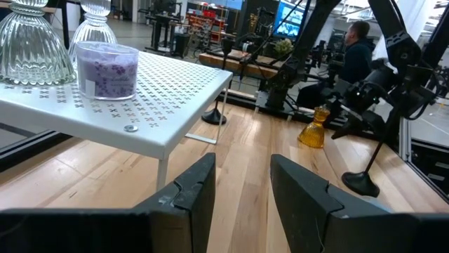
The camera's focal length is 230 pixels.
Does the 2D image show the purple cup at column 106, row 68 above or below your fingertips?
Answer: Above.
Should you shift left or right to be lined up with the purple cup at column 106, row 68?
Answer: Left.
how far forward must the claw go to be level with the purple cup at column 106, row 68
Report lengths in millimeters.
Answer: Roughly 106 mm.
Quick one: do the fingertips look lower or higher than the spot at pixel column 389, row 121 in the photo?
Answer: Lower.
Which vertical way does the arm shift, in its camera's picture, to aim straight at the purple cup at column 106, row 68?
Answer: Up.
